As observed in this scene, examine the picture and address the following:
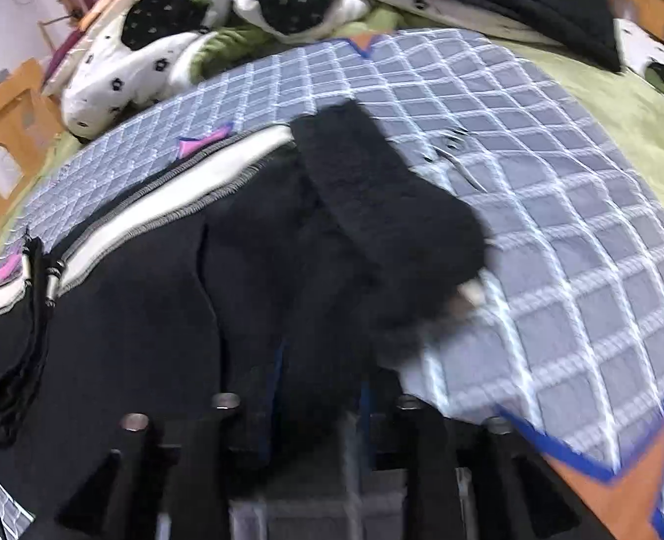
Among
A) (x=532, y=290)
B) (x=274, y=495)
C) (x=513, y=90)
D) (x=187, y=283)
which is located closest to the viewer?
(x=274, y=495)

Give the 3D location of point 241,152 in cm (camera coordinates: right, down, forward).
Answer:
(-6.0, -7.8, 18.6)

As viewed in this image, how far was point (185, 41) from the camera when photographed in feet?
1.22

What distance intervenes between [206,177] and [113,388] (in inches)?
6.03

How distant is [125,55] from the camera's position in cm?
34.5

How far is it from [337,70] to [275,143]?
237 mm

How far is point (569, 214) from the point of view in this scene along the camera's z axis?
153mm

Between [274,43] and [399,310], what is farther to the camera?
[274,43]

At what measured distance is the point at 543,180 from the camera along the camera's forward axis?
17.4cm

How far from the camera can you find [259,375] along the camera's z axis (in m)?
0.09

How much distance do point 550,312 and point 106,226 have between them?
32.8cm

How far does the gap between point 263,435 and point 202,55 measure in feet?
1.80

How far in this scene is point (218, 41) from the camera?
38.9 cm

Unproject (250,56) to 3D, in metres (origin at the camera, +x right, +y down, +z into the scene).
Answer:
(-0.144, -0.391, 0.441)

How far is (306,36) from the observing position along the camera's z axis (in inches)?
16.69

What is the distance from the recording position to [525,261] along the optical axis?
0.15m

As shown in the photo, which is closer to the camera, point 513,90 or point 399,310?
point 399,310
